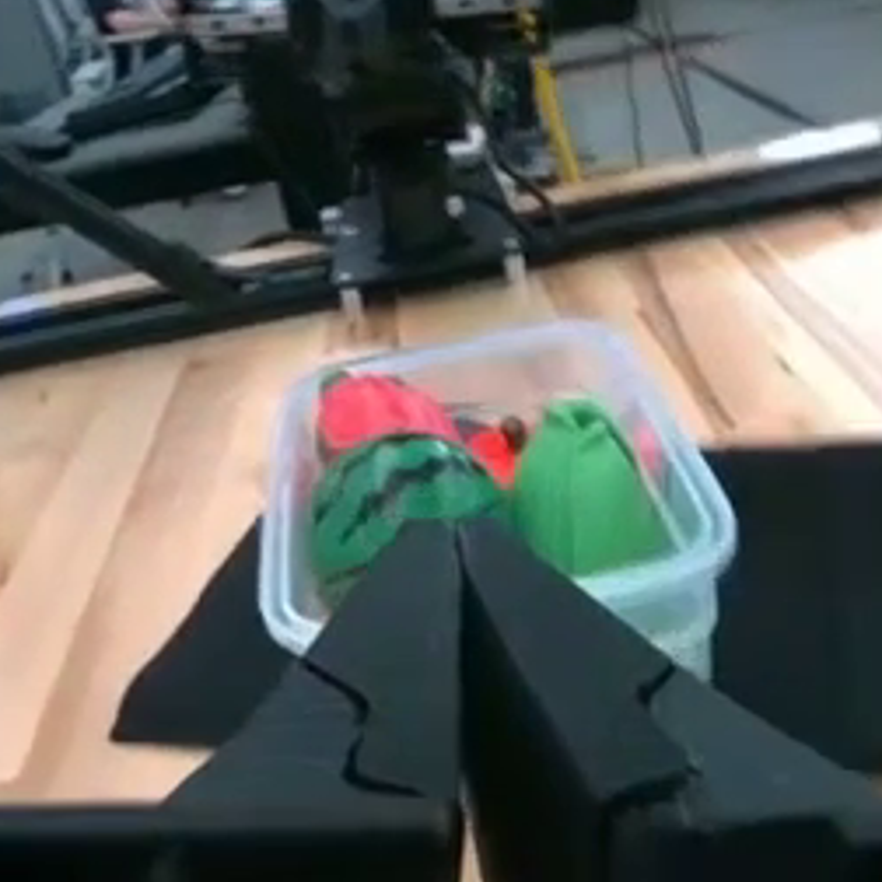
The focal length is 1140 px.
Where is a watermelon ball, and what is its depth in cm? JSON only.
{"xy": [404, 481], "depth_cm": 31.3}
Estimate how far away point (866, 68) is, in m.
3.774
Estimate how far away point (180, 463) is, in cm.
58.3
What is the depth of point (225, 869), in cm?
3.5
